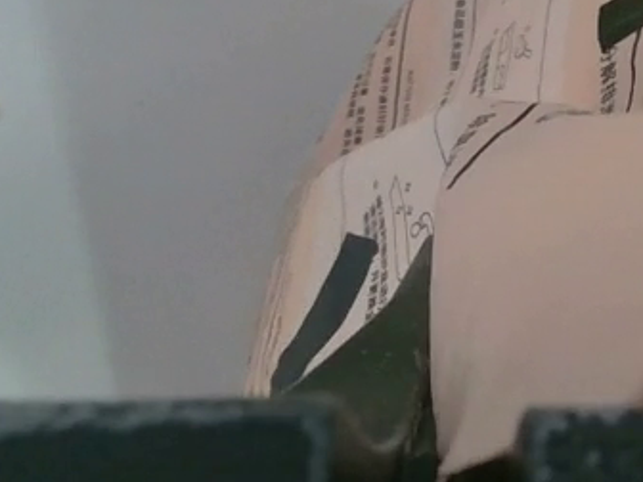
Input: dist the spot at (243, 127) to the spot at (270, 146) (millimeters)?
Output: Roughly 13 mm.
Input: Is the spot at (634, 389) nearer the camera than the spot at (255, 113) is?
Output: Yep.
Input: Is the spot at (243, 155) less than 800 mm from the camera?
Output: Yep.
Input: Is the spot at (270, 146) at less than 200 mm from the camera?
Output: Nope.
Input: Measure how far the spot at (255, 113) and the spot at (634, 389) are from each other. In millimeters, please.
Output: approx 278 mm
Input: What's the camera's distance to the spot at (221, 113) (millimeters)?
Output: 339 mm from the camera.
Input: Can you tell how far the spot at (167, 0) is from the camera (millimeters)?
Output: Approximately 341 mm.
